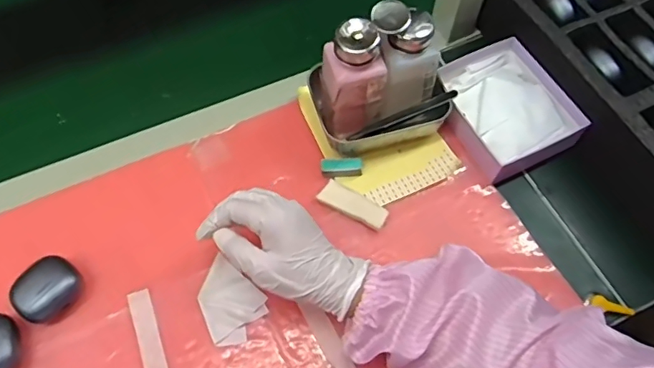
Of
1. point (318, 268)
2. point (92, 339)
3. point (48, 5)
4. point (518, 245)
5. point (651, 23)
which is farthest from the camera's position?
point (48, 5)

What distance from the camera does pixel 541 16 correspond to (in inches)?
21.72

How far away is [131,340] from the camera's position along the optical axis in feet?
1.493

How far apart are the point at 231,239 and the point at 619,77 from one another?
419mm

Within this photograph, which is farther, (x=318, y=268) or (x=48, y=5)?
(x=48, y=5)

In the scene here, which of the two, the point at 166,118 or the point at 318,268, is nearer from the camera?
the point at 318,268

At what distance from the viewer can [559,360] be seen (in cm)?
36.3

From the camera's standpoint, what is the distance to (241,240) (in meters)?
0.419

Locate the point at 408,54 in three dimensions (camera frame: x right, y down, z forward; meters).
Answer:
(0.075, -0.118, 0.480)

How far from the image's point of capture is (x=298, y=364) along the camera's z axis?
450 mm

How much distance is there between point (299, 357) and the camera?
0.452 metres

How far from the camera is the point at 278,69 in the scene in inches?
23.95

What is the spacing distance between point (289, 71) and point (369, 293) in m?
0.297

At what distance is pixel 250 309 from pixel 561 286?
290mm

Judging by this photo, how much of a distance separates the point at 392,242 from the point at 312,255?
123 millimetres

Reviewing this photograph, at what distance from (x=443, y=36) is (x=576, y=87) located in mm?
170

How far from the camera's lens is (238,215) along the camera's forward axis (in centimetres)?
41.8

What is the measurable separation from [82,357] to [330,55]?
348 millimetres

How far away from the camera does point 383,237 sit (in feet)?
1.663

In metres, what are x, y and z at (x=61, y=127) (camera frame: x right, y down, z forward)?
(-0.301, -0.064, 0.582)

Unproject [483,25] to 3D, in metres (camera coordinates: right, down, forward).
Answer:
(0.188, -0.190, 0.631)

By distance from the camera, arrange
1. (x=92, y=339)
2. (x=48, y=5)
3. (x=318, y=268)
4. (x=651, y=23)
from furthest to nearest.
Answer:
(x=48, y=5), (x=651, y=23), (x=92, y=339), (x=318, y=268)

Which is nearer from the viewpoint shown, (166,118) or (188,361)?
(188,361)
